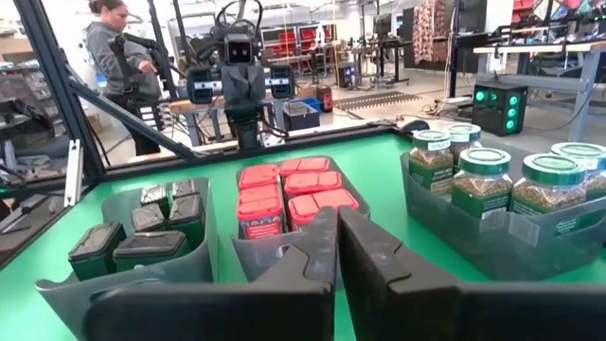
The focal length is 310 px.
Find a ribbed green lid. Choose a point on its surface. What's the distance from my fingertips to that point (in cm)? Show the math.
Where the fingertips would meet: at (332, 223), depth ≈ 10.9 cm
Ribbed green lid: at (432, 140), depth ≈ 40.6 cm
Forward = object depth − fingertip depth = 40.6 − 10.9 = 29.7 cm
Right of the fingertips ≈ 16.1 cm
Down from the fingertips ≈ -5.8 cm
Distance = √(forward² + right² + down²) = √(29.7² + 16.1² + (-5.8)²) = 34.3 cm
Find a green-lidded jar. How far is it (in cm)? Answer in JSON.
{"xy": [483, 184], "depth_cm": 32.4}
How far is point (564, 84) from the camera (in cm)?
289.2
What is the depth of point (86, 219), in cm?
58.2
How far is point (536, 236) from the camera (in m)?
0.292
